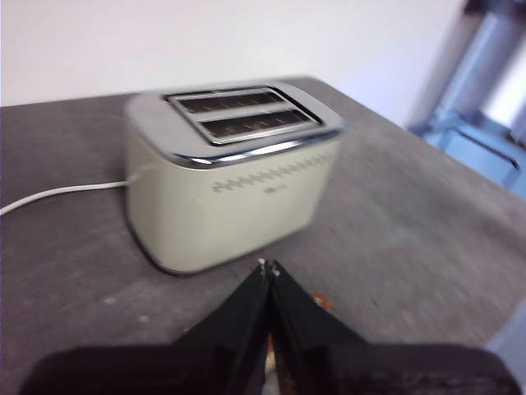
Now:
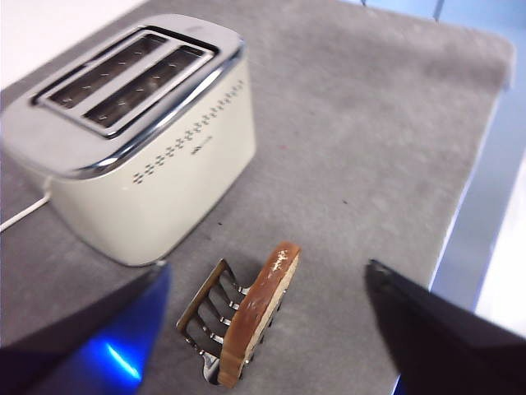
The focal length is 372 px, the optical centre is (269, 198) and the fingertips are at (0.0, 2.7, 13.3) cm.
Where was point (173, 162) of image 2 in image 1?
[248, 190]
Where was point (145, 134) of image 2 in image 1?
[241, 154]
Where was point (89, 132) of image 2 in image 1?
[199, 135]
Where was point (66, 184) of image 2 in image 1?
[162, 164]
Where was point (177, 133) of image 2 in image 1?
[263, 167]
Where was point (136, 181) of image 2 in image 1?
[215, 188]
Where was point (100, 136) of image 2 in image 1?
[206, 141]
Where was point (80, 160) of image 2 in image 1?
[182, 149]
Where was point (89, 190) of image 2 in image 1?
[177, 177]
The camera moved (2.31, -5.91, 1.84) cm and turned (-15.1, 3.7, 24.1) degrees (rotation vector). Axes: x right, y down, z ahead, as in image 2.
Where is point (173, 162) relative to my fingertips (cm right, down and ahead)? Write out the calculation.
Match in image 1: (248, 190)
Lens distortion: small
With the camera's turn undone = (248, 190) rotated by (15.1, -3.7, -24.1) degrees = (201, 107)
Parallax in y = 107 − 162 = -55 px
Pixels from centre = 107 − 198 = -91 px
Depth = (focal length × move down − pixels from centre × move ahead) ÷ parallax = (372 × (-5.91) − (-91) × 1.84) ÷ (-55) = (-2198.52 − (-167.44)) ÷ (-55) = -2031.08 ÷ (-55) = 36.9 cm
Right of the camera = (x − centre x) × depth ÷ focal length = (173 − 269) × 36.9 ÷ 372 = -9.5 cm
Down from the camera = (y − centre y) × depth ÷ focal length = (162 − 198) × 36.9 ÷ 372 = -3.6 cm
Offset = (right, down, depth) − fingertips = (-9.5, -3.6, 36.9) − (0.0, 2.7, 13.3) = (-9.5, -6.3, 23.6) cm
Between the fingers? no
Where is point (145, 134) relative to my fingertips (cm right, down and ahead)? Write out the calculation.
Match in image 1: (241, 154)
Lens distortion: small
With the camera's turn undone = (241, 154) rotated by (15.1, -3.7, -24.1) degrees = (177, 73)
Parallax in y = 73 − 134 = -61 px
Pixels from centre = 73 − 198 = -125 px
Depth = (focal length × move down − pixels from centre × move ahead) ÷ parallax = (372 × (-5.91) − (-125) × 1.84) ÷ (-61) = (-2198.52 − (-230)) ÷ (-61) = -1968.52 ÷ (-61) = 32.3 cm
Right of the camera = (x − centre x) × depth ÷ focal length = (145 − 269) × 32.3 ÷ 372 = -10.8 cm
Down from the camera = (y − centre y) × depth ÷ focal length = (134 − 198) × 32.3 ÷ 372 = -5.6 cm
Offset = (right, down, depth) − fingertips = (-10.8, -5.6, 32.3) − (0.0, 2.7, 13.3) = (-10.8, -8.3, 19.0) cm
Between the fingers? no
